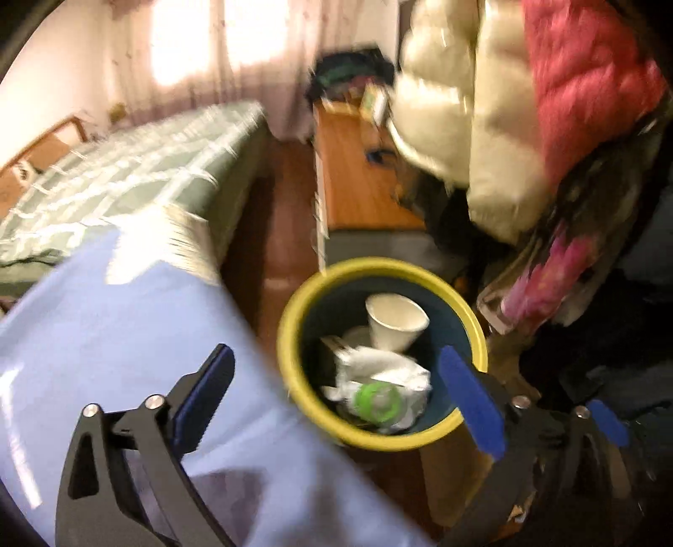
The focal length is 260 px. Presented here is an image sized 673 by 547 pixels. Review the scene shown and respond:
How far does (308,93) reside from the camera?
70.37 inches

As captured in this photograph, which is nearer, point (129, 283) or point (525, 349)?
point (129, 283)

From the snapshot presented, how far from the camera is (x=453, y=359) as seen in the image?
97mm

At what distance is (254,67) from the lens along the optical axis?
1.869 meters

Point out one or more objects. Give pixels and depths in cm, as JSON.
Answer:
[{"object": "cup", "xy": [395, 322], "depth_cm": 33.5}, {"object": "bin", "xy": [294, 311], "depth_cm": 27.6}, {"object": "tissue", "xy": [390, 370], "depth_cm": 32.3}, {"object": "bottle", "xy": [376, 399], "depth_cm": 27.6}]

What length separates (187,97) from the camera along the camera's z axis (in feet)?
6.404

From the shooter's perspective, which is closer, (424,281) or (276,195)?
(424,281)

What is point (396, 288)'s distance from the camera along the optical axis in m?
0.347

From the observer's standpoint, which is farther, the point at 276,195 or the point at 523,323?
the point at 276,195

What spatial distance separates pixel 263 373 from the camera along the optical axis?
0.186m

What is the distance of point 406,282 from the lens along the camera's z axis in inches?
13.32

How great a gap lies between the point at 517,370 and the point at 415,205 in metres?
0.450

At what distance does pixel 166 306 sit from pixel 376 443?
229 millimetres

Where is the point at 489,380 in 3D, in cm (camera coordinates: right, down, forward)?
(5.6, 3.7, 7.5)

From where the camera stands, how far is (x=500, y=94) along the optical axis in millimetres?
173

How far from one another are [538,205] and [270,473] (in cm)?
34.9

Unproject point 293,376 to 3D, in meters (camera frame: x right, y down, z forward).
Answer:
(-0.038, 0.091, 0.224)

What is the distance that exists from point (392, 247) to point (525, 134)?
1.496ft
